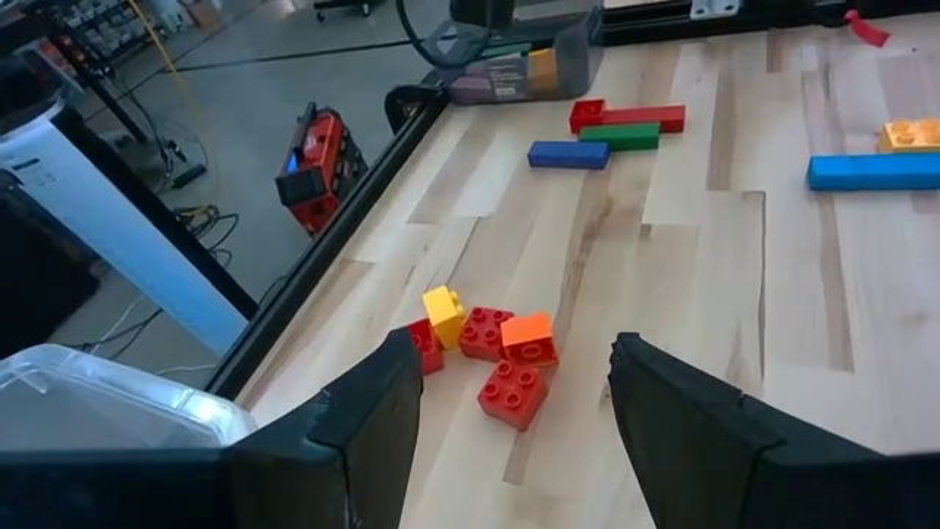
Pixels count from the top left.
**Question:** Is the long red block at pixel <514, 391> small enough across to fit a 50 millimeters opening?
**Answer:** yes

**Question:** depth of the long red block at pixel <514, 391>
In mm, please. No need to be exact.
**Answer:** approx. 293 millimeters

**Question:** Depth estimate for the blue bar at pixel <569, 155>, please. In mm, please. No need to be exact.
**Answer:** approx. 449 millimeters

